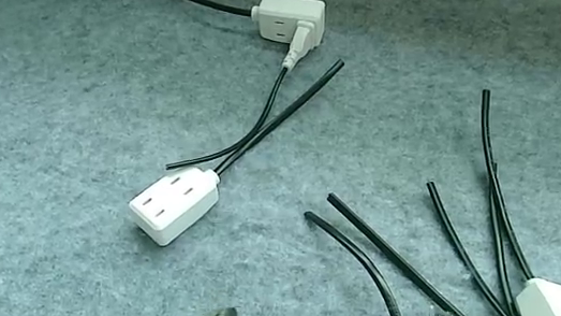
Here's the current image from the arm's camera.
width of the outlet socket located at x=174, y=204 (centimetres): 3.3
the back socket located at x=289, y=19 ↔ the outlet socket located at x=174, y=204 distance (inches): 7.0
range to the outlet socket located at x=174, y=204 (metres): 0.288
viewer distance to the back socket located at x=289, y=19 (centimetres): 36.6
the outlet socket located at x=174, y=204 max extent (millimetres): 56
